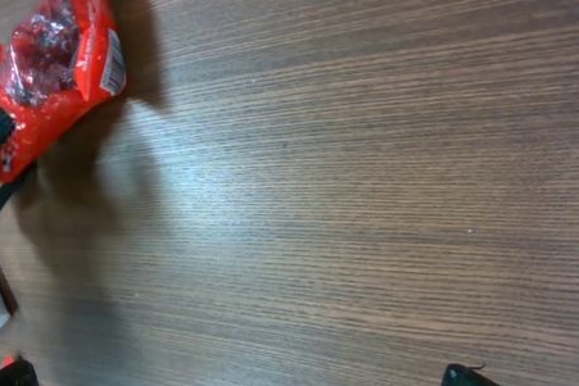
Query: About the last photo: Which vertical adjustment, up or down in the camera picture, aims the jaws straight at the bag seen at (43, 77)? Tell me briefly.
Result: Move up in the image.
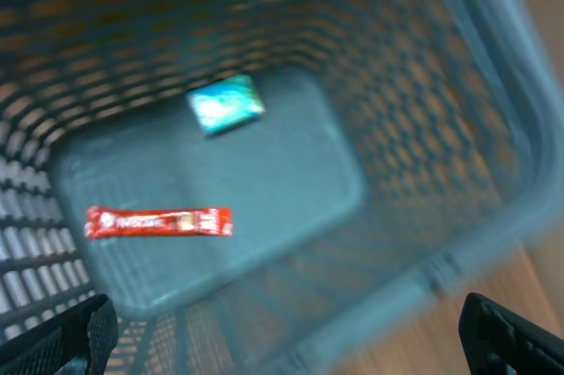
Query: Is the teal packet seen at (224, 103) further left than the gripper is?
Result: yes
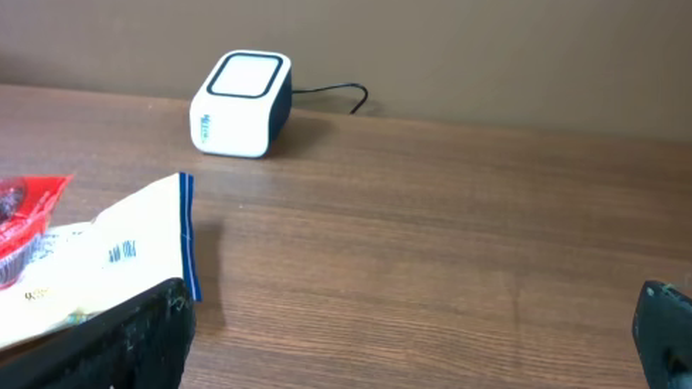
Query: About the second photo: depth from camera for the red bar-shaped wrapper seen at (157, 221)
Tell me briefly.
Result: The camera is 0.397 m from the red bar-shaped wrapper seen at (157, 221).
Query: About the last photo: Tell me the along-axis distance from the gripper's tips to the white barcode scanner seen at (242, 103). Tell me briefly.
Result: I'd say 0.390 m.
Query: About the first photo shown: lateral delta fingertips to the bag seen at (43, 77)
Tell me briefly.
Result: Roughly 0.132 m to the left.
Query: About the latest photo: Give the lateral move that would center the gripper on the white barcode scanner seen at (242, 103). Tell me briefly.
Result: Probably 0.188 m to the left.
